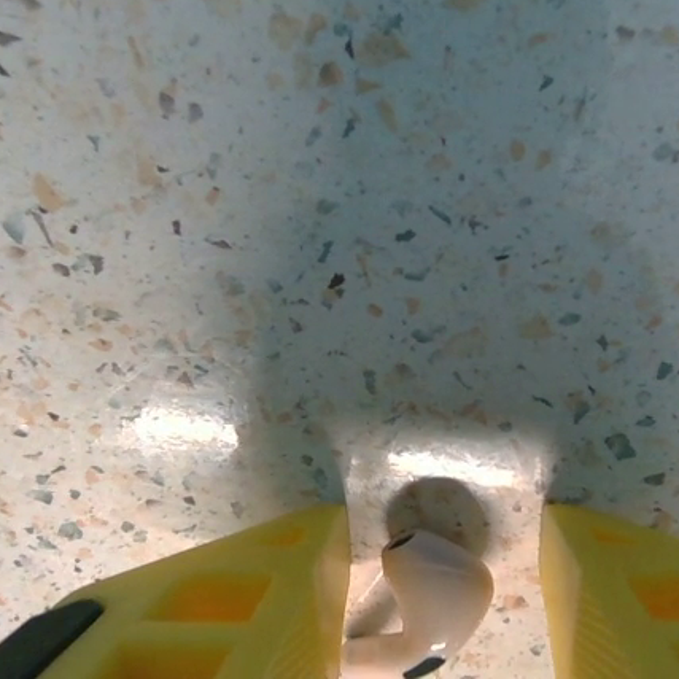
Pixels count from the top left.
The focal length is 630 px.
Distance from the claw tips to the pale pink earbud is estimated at 8 millimetres.
